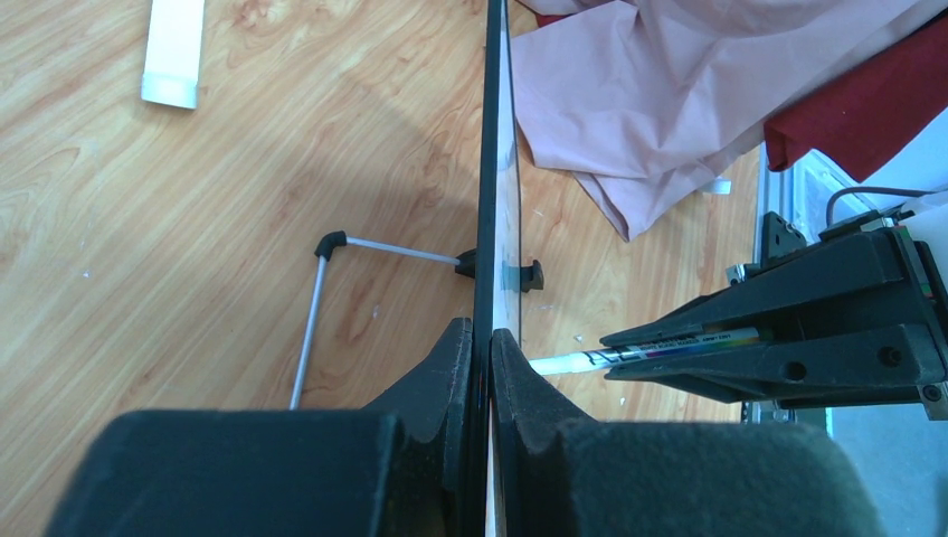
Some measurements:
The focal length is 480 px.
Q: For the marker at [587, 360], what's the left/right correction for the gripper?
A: 5.2 cm right, roughly.
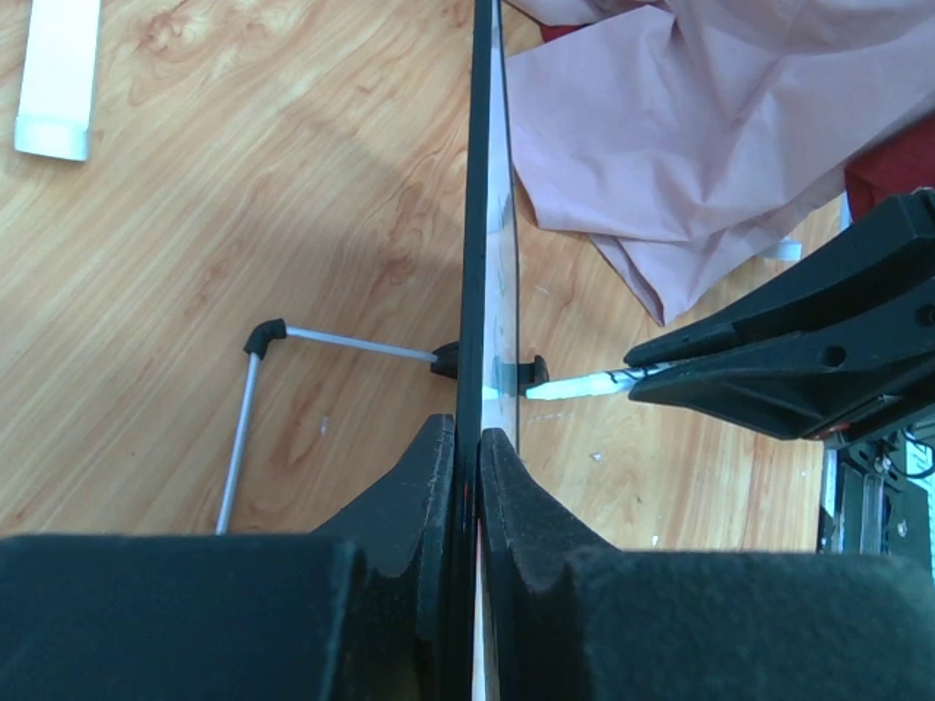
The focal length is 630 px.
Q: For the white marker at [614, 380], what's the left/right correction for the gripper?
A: 6.2 cm right, roughly.
